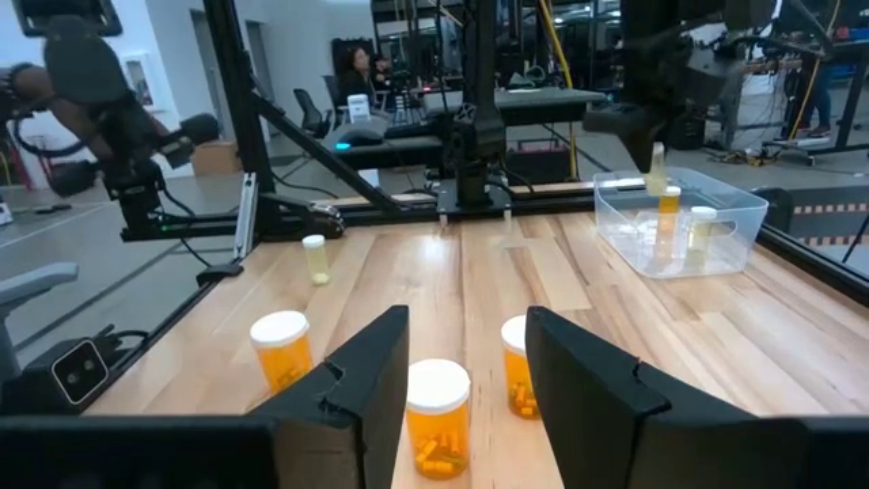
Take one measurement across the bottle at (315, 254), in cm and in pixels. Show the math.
True size ≈ 6.4 cm
Edge pixels: (312, 235), (320, 284)
Size in pixels = √((320 - 312)² + (284 - 235)²) = 50 px
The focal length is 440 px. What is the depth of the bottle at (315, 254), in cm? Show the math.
Depth = focal length × true size / size in pixels = 440 × 6.4 / 50 = 56.3 cm
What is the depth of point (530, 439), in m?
0.304
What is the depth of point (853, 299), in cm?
43.0
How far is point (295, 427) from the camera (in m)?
0.038
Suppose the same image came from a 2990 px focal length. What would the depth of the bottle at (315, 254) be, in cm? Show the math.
Depth = focal length × true size / size in pixels = 2990 × 6.4 / 50 = 382.7 cm
